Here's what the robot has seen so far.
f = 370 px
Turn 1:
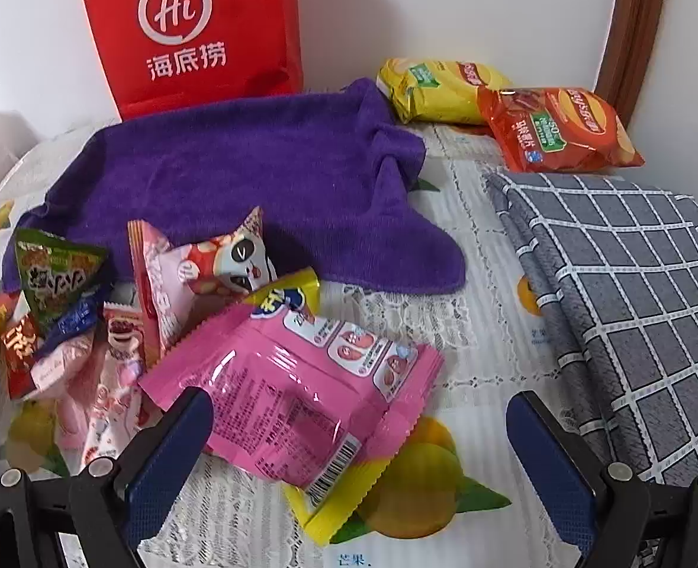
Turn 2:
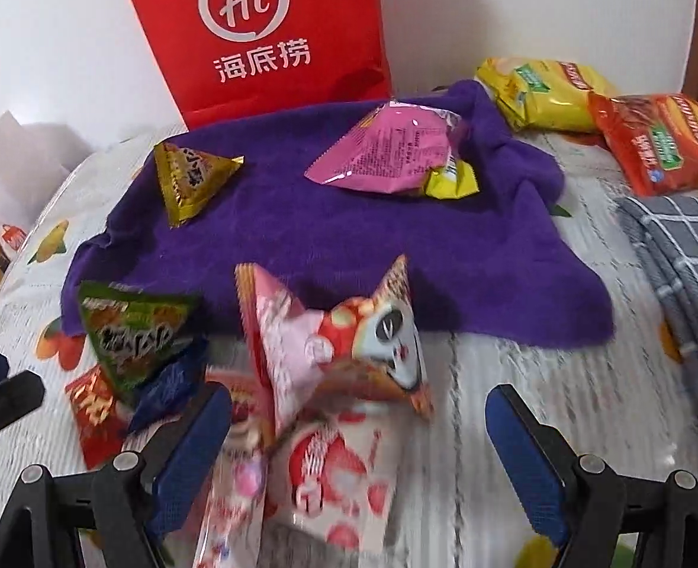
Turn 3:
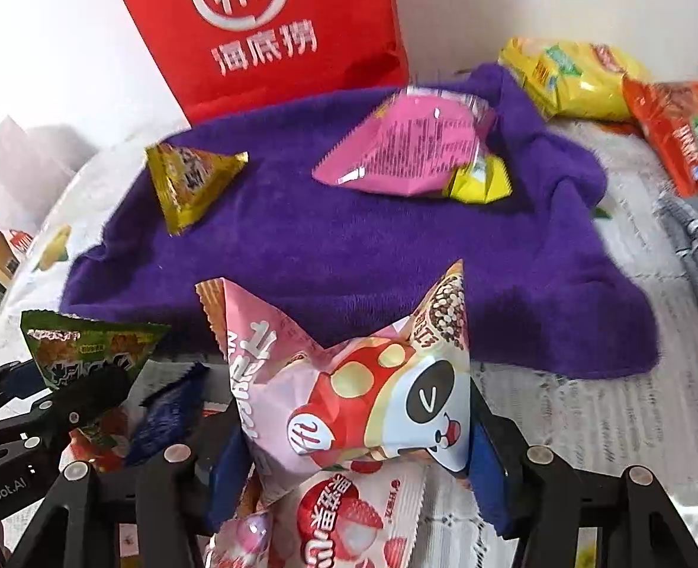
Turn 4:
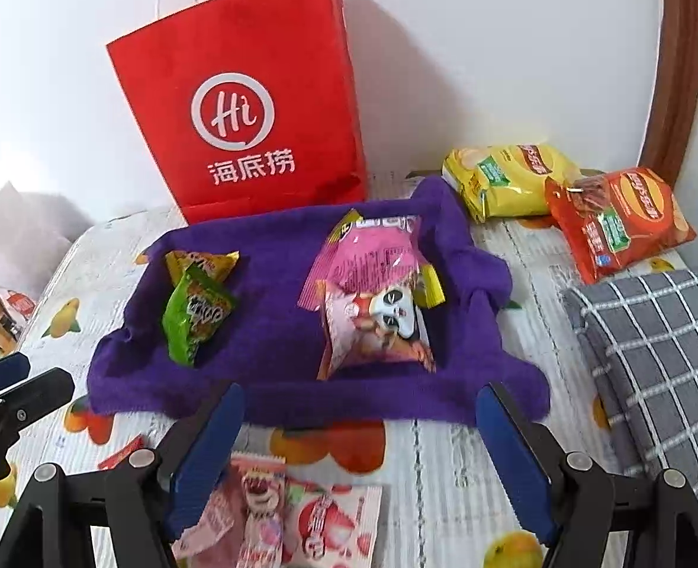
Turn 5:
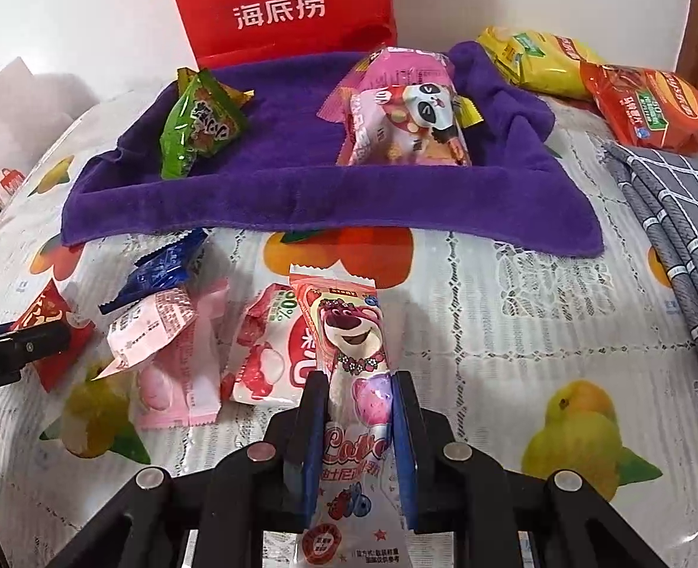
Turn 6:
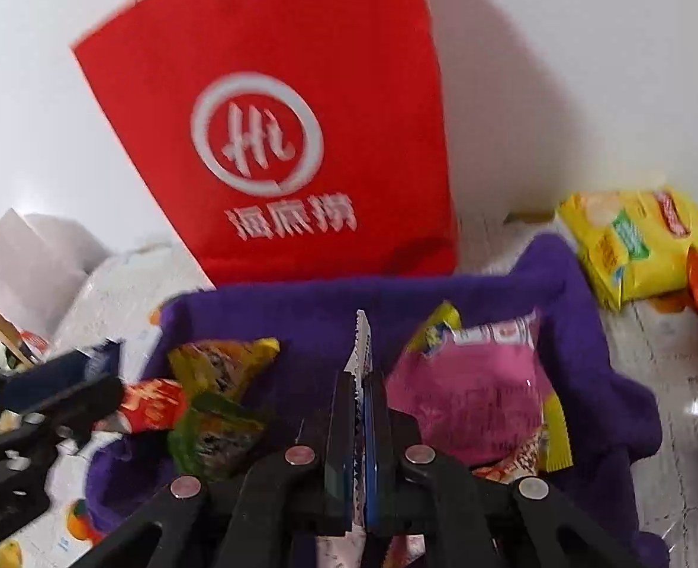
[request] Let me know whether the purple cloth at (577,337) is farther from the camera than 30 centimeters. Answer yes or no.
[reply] no
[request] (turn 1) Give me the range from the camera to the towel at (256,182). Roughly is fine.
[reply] 29 centimeters
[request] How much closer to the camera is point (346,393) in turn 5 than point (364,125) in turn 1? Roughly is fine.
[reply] 20 centimeters
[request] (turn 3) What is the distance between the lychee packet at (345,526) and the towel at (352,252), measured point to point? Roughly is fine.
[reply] 15 centimeters
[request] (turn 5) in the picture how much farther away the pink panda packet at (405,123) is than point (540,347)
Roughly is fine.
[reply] 4 centimeters
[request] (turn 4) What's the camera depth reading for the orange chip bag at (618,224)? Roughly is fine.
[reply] 29 centimeters
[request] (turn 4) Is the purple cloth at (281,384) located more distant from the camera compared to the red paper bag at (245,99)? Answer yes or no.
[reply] no
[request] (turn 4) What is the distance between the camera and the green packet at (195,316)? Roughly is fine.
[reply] 29 centimeters
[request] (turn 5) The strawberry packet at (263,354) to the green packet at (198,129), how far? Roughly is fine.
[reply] 18 centimeters
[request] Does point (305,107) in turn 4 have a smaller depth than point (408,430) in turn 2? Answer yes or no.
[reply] no
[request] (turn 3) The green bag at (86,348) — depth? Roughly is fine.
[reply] 13 centimeters
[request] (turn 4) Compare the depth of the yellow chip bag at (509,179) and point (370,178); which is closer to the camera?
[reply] the yellow chip bag at (509,179)
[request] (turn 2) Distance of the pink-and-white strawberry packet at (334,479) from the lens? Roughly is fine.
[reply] 15 centimeters
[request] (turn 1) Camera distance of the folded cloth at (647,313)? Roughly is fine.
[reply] 18 centimeters
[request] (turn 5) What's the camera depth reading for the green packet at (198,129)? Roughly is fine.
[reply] 23 centimeters
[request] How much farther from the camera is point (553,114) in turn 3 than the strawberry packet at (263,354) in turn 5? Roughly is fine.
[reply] 8 centimeters
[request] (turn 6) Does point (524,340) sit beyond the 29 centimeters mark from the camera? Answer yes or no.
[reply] no
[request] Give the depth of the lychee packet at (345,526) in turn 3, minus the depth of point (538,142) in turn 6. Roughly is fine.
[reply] -17 centimeters
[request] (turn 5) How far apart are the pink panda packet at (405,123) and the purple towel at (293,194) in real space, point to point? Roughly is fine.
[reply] 8 centimeters
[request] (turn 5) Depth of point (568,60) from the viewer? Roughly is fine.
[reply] 29 centimeters
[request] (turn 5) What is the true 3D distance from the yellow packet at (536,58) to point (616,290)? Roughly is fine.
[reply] 26 centimeters
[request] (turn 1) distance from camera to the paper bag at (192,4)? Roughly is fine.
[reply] 26 centimeters
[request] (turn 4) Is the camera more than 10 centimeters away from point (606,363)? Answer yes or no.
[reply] yes
